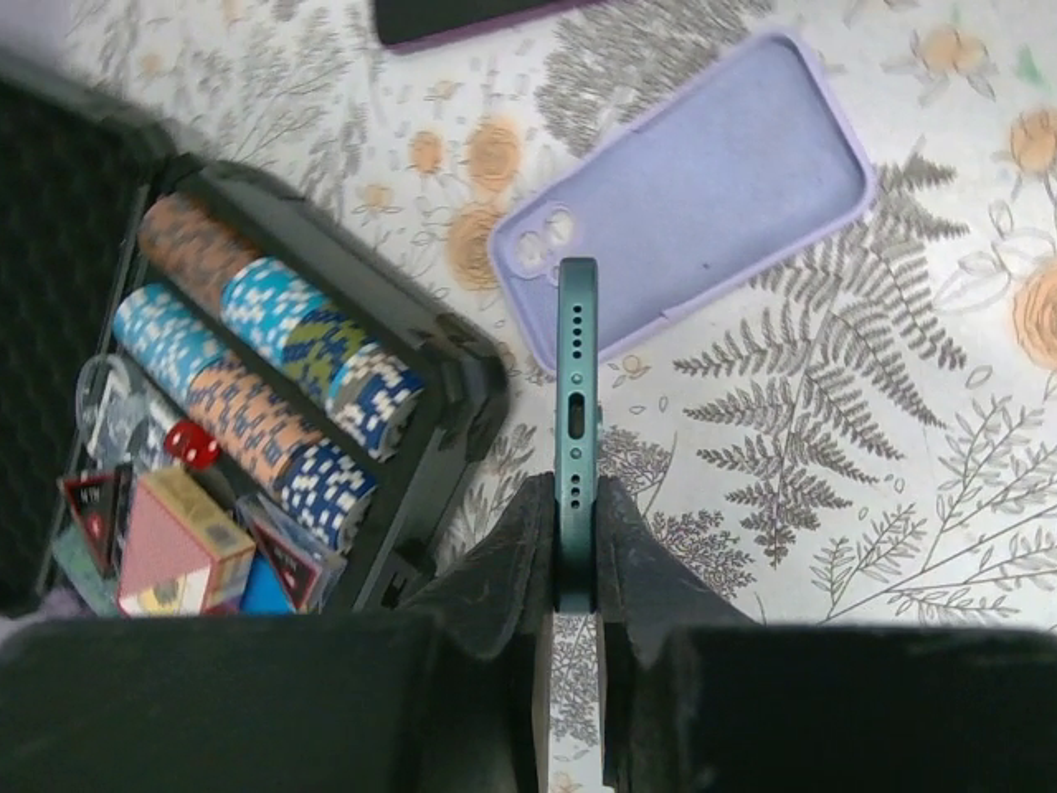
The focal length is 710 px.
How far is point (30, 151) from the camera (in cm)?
35.6
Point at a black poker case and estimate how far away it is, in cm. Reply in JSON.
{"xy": [33, 164], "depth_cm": 35.9}
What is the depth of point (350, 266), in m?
0.32
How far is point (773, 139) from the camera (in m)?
0.26
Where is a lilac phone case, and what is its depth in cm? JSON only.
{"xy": [719, 185], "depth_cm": 27.2}
